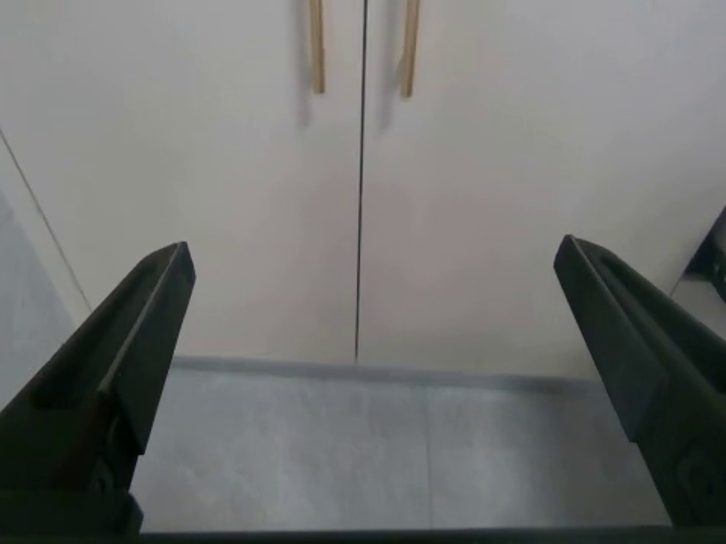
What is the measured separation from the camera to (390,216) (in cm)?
56.2

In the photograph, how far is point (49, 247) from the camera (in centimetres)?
60.7

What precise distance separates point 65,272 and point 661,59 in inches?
28.24

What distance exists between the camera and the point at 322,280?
2.080 ft

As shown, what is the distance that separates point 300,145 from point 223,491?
20.88 inches

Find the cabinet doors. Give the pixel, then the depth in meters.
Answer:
(359, 182), 0.530 meters

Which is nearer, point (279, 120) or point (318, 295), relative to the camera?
point (279, 120)

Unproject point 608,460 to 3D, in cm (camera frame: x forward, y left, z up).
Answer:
(78.8, -38.7, -29.9)

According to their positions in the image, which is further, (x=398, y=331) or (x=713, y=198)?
(x=398, y=331)

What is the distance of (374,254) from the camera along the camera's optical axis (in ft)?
1.97

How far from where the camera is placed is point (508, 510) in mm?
725

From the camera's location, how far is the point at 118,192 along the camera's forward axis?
547 mm

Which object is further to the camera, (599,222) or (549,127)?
(599,222)

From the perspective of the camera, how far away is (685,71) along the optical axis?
44.6cm

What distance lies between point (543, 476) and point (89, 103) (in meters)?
0.79

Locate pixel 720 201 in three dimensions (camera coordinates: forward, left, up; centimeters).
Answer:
(54.3, -38.3, 7.6)

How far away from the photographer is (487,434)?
2.669 feet

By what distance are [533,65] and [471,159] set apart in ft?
0.34
